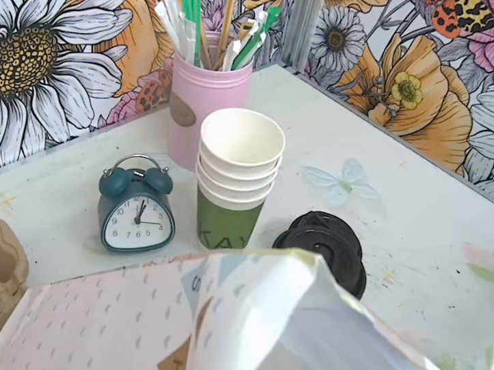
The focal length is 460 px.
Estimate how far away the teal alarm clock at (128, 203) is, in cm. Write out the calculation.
True size ≈ 7.7 cm
Edges: (98, 204), (167, 202)
Size in the image = √((167 − 98)² + (204 − 202)²) = 69 px
Distance from the camera = focal length × true size / size in the image = 460 × 7.7 / 69 = 51.3 cm
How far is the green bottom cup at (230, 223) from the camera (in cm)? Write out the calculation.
True size ≈ 6.6 cm
Edges: (196, 217), (253, 228)
Size in the image = √((253 − 196)² + (228 − 217)²) = 58 px
Distance from the camera = focal length × true size / size in the image = 460 × 6.6 / 58 = 52.3 cm
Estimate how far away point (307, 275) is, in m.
0.10
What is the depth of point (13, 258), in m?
0.46
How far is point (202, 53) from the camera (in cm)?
60.4
